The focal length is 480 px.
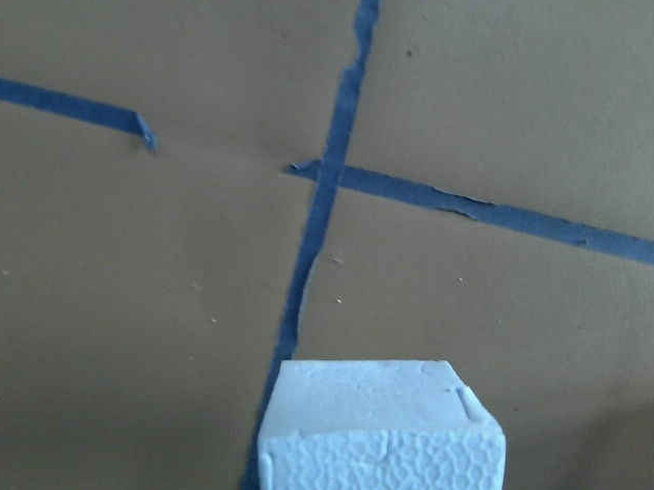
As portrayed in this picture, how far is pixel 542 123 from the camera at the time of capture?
204 mm

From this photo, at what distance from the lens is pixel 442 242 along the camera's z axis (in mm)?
209

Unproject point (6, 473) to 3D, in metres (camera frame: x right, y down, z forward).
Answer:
(-0.151, 0.108, 0.226)

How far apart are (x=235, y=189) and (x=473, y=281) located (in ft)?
0.369

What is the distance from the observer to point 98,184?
0.713ft

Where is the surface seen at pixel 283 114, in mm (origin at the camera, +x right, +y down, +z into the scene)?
(-19, -57, 211)

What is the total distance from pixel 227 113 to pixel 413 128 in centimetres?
8.2

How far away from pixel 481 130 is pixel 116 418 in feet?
0.684

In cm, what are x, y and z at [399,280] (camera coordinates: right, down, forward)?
(3.2, 1.6, 21.1)

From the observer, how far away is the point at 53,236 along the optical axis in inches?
8.65

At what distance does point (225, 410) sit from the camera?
21.8 cm

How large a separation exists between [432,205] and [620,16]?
0.111 meters

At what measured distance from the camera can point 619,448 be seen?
207 mm

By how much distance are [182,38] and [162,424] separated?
173mm

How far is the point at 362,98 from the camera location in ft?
0.683

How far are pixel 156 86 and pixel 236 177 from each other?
54mm

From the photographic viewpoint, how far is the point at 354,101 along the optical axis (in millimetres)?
209

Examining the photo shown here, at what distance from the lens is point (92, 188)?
0.217 m
